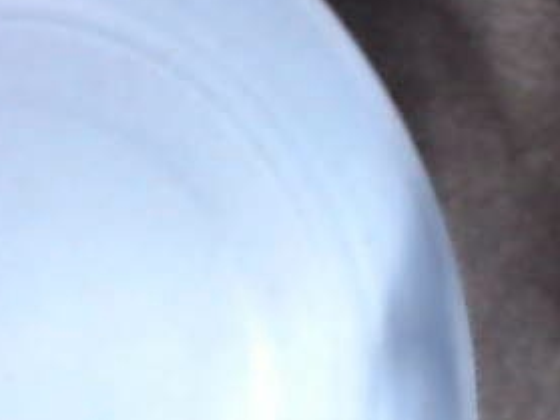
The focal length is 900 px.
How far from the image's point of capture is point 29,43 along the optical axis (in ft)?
0.620

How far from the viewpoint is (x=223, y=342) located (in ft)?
0.577

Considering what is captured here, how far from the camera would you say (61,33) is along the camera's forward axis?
0.186 meters

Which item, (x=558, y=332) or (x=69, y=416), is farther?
(x=69, y=416)

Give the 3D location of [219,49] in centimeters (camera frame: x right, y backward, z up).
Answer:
(-1.1, -17.4, 2.9)

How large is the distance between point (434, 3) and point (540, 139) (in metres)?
0.030

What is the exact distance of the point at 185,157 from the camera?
0.583 feet

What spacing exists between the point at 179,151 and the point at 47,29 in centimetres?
3.5

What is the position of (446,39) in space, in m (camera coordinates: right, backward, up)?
(0.029, -0.160, 0.030)

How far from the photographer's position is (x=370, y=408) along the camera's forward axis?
16.5 centimetres

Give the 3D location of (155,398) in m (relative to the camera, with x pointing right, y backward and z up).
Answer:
(-0.024, -0.181, -0.037)

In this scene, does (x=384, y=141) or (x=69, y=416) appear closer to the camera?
(x=384, y=141)

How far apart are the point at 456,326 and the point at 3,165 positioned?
98 mm

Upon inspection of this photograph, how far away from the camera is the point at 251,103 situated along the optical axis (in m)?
0.173

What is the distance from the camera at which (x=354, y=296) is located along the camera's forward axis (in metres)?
0.166

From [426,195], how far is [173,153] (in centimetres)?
5.3

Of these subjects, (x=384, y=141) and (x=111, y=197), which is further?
(x=111, y=197)

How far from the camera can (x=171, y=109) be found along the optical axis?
178mm

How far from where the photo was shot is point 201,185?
6.95 inches

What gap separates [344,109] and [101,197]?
0.052 meters
